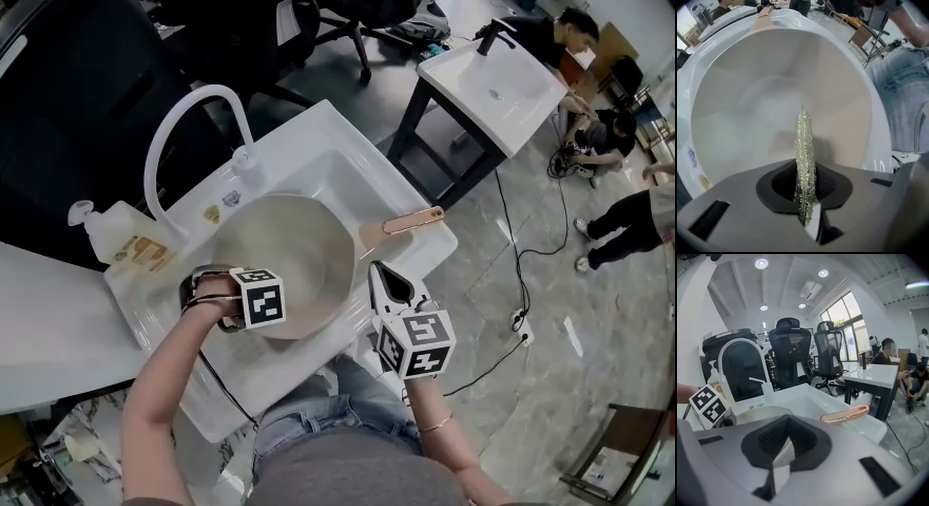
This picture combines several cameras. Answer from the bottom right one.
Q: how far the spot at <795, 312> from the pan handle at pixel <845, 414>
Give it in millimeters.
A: 6375 millimeters
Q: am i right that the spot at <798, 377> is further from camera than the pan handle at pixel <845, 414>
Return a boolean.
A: true
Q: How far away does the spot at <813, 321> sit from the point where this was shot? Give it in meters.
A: 4.993 meters
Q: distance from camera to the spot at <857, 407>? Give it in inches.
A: 7.4 inches
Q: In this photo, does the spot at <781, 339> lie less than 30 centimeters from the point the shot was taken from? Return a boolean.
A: false
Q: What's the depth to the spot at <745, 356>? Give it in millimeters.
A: 458 millimeters
